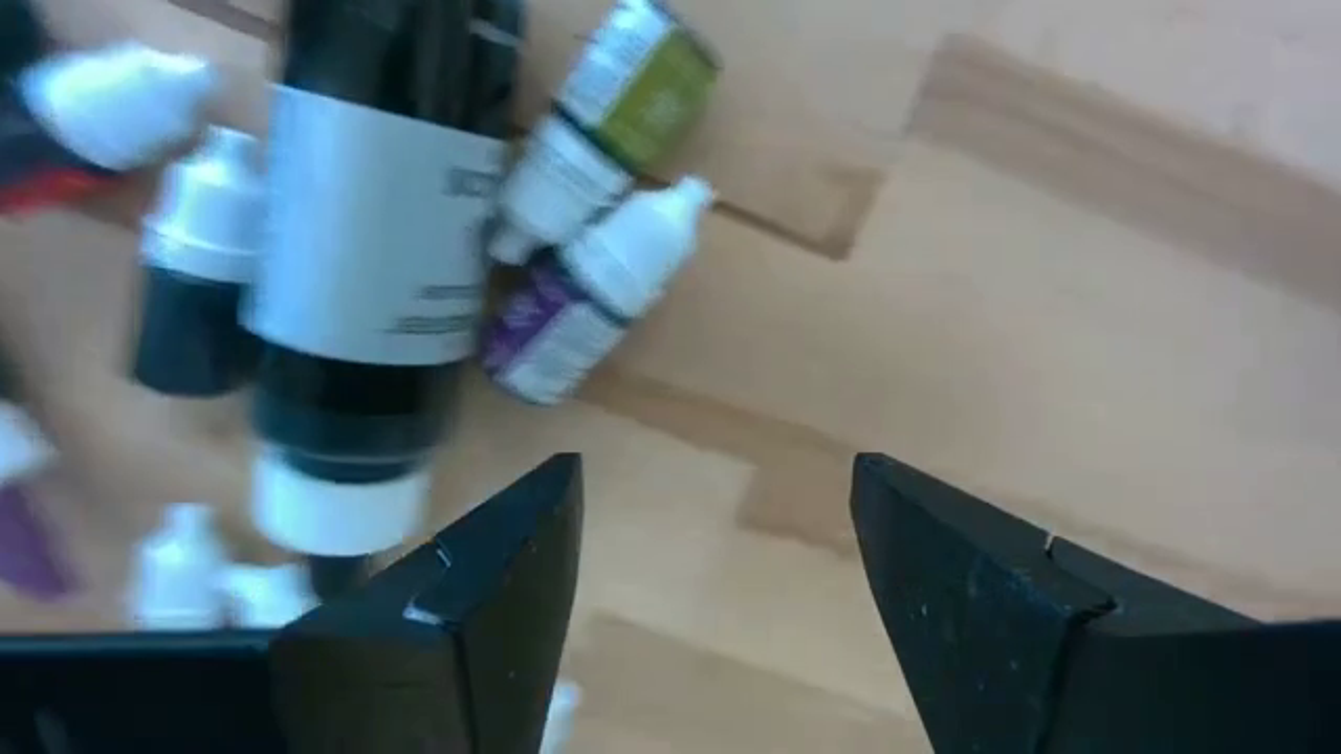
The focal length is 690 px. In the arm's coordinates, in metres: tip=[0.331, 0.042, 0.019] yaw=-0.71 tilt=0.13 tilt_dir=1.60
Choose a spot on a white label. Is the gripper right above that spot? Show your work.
White label: at (376, 231)
Going straight down, the gripper lands at: (734, 432)
Gap right in the image ≈ -0.053 m
Gap up in the image ≈ 0.042 m
Image right, in the arm's axes = (cos(yaw), sin(yaw)) = (cos(-0.71), sin(-0.71)) = (0.758, -0.652)
Image up, in the arm's axes = (-sin(yaw), cos(yaw)) = (0.652, 0.758)
Move = gap right × image right + gap up × image up = -0.053 × (0.758, -0.652) + 0.042 × (0.652, 0.758) = (-0.013, 0.066) m
Goal = tip + move = (0.331, 0.042) + (-0.013, 0.066) = (0.318, 0.108) m
Distance to move = √((-0.013)² + 0.066²) = 0.067 m
Lined up (within 0.02 m)? 0.067 ≥ 0.02, so no
